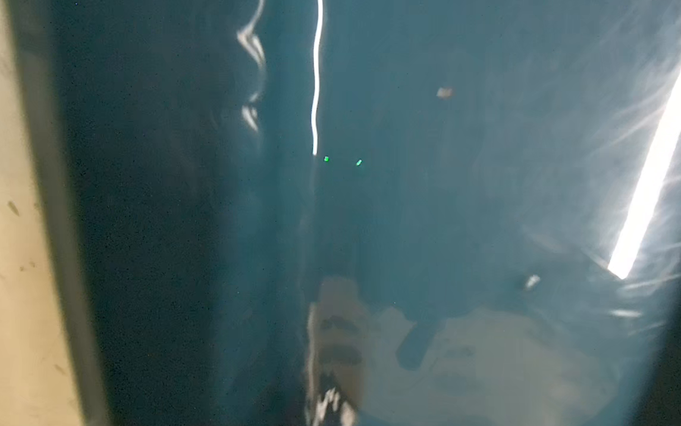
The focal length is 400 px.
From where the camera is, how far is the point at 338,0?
0.336 feet

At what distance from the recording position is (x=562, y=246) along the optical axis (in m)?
0.105

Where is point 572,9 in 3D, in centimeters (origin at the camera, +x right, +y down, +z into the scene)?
(5.6, -4.6, 9.0)

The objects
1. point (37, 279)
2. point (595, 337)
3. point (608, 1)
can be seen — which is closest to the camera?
point (608, 1)

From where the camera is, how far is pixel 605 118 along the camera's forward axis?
0.094 metres

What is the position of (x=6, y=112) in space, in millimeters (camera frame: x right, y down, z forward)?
(-93, -26, 133)

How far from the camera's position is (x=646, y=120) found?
9.1cm

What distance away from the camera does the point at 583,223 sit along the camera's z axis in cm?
10.2

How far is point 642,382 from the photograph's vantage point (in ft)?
0.358

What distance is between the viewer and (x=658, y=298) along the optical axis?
101 millimetres

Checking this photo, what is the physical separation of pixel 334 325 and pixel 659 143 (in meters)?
0.105

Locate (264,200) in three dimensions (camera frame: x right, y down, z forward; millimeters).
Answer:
(-21, -3, 121)

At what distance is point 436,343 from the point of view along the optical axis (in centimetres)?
12.2

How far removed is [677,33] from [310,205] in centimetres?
10.2

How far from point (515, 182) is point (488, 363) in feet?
0.182

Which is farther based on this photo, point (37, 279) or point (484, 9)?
point (37, 279)

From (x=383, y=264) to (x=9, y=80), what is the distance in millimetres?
115

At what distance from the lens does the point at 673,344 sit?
104 millimetres

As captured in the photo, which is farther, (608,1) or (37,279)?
(37,279)

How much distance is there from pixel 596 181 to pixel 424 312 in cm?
6.1

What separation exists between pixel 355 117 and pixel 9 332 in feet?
0.469

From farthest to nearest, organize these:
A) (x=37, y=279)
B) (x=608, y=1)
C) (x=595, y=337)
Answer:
(x=37, y=279)
(x=595, y=337)
(x=608, y=1)
